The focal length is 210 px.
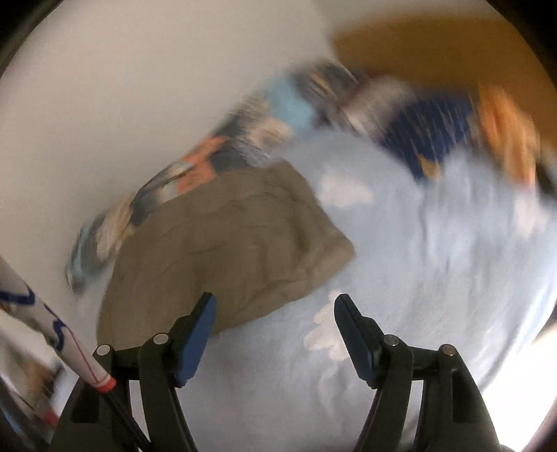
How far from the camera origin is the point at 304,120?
680 mm

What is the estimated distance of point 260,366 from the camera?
0.259 m

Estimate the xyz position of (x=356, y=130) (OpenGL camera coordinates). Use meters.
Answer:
(0.268, 0.357, -0.604)

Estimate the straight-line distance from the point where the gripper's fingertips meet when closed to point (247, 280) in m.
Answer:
0.143

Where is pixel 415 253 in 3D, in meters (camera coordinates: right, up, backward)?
(0.203, -0.021, -0.261)

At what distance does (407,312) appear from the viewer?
8.50 inches

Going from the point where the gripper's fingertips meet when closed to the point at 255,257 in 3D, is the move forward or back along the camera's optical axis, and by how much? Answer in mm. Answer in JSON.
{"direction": "forward", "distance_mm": 152}

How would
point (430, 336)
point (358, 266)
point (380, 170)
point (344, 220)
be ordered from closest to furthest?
point (430, 336) → point (358, 266) → point (344, 220) → point (380, 170)

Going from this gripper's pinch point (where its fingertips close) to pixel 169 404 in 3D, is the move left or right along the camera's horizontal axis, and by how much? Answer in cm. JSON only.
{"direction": "left", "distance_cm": 3.2}

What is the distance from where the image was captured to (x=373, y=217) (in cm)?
34.5

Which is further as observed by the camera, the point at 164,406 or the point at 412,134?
the point at 412,134

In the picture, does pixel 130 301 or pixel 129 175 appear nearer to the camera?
pixel 130 301

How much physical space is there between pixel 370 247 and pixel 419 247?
0.259 feet

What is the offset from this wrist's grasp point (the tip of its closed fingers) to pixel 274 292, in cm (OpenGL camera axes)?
(-0.1, -2.9, -13.0)

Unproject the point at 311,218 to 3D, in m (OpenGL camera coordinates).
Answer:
(0.050, 0.029, -0.288)

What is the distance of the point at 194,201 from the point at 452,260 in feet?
1.492

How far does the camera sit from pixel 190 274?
285 mm

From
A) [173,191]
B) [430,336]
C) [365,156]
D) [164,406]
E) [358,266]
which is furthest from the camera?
[173,191]

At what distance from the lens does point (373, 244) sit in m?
0.307

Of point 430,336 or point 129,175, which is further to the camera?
point 129,175

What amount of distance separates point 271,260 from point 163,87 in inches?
46.17

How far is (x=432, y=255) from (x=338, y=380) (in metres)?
0.210

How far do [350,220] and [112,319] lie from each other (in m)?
0.509

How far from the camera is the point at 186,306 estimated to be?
0.879ft

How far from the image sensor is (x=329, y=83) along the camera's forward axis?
590 millimetres

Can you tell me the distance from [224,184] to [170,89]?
3.121 ft

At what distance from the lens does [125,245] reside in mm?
443
